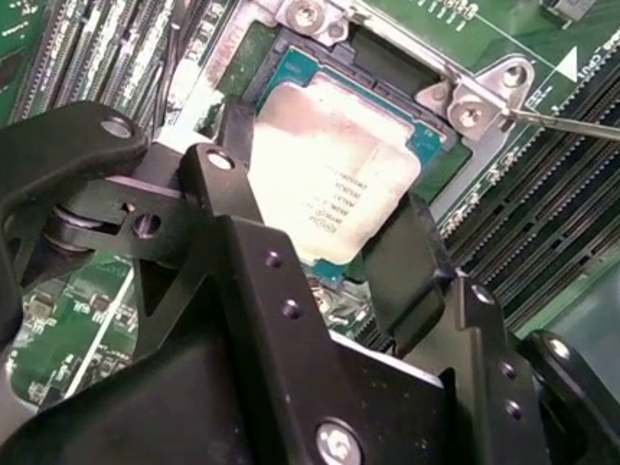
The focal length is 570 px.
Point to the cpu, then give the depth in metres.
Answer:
(338, 174), 0.145 metres

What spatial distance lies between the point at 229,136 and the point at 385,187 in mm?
43

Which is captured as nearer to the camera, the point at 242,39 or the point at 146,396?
the point at 146,396

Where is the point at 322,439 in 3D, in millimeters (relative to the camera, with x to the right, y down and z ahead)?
(1, 23, 65)

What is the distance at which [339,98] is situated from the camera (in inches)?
5.41

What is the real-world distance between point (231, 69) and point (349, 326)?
8.9 cm

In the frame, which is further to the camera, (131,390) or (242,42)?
(242,42)

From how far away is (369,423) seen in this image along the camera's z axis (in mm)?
71

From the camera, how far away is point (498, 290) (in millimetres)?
173

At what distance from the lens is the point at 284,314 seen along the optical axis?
0.259ft

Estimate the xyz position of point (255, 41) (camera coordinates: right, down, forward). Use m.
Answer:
(-0.013, -0.046, 0.136)

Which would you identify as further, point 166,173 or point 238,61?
point 238,61

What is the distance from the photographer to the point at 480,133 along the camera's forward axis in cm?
14.4

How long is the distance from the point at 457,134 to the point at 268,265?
3.25 inches

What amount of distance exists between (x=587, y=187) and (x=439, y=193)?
3.9 centimetres

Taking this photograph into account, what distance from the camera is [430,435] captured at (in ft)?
0.282

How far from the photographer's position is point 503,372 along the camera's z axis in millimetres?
100

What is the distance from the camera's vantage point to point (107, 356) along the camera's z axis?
0.198 meters
